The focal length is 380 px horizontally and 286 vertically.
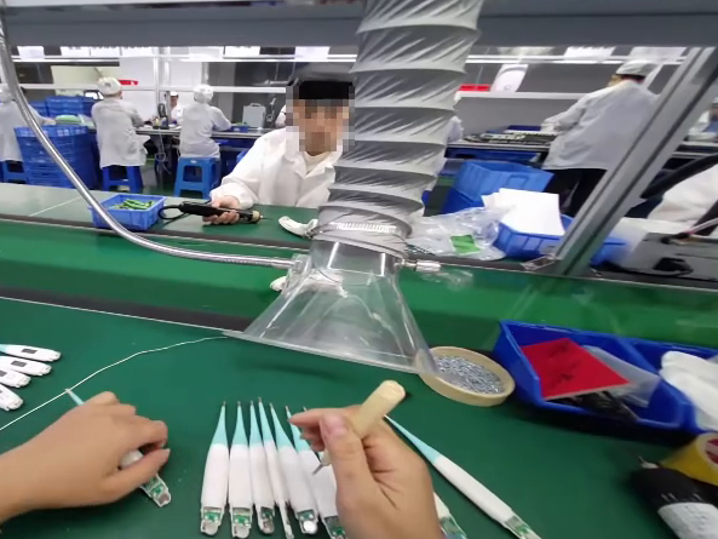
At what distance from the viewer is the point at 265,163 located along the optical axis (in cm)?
109.1

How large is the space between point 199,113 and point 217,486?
365.5cm

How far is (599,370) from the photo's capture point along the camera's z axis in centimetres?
46.9

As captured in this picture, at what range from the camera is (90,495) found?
0.675 ft

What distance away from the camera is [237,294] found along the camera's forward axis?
53.6 cm

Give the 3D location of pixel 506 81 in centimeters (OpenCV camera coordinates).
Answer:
(126.7, -236.5, 432.7)

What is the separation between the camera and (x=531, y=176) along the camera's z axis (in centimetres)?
366.4

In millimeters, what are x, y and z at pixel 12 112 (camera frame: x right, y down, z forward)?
(-3159, -2031, 2643)

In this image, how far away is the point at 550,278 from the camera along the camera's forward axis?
3.037ft

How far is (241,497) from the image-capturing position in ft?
0.906

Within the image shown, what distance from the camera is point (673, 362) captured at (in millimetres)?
503

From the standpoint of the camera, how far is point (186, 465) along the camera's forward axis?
0.288 metres

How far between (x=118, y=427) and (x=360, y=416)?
0.170 m

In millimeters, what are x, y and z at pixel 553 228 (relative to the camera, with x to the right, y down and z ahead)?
(396, -127, 1083)

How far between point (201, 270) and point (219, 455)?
395 mm
